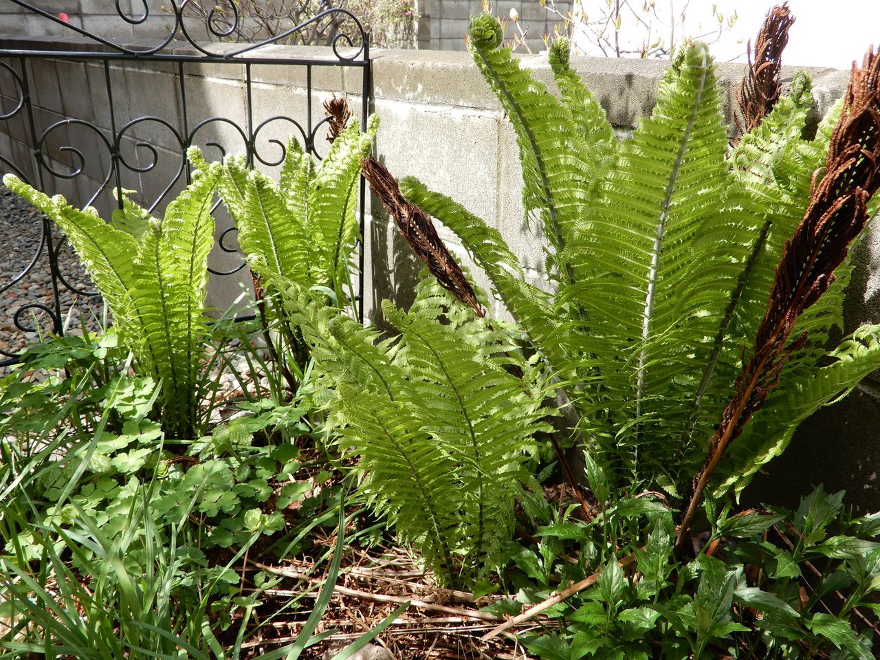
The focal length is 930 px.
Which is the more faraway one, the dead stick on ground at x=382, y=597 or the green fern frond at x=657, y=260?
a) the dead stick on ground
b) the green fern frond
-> a
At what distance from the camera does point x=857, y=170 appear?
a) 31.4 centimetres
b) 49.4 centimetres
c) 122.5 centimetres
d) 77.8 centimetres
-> d
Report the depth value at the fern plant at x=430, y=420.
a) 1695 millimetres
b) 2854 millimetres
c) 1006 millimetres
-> c
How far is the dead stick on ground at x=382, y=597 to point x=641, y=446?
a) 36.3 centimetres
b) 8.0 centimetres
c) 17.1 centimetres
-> a
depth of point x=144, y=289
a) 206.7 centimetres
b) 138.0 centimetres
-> b
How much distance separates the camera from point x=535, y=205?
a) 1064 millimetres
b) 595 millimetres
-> a
